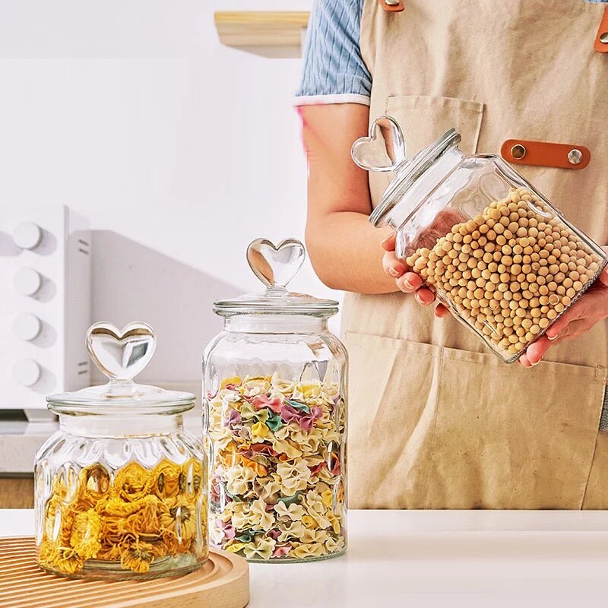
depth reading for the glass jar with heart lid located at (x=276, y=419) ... 0.95 metres
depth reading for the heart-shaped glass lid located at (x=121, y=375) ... 0.91 metres
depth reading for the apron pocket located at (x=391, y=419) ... 1.31 metres
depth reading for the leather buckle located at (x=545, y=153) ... 1.29 metres
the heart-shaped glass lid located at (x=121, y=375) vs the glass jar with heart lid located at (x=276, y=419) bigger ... the glass jar with heart lid
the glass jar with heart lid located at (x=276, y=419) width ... 0.10 metres
